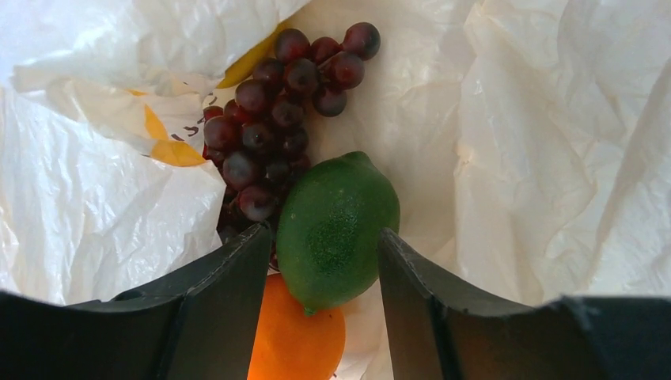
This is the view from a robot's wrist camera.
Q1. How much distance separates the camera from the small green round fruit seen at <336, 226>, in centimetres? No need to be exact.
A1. 17

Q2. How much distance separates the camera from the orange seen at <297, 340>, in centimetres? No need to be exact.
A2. 19

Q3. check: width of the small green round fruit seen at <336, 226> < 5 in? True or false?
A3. true

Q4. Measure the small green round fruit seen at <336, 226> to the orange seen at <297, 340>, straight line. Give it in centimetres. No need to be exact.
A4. 7

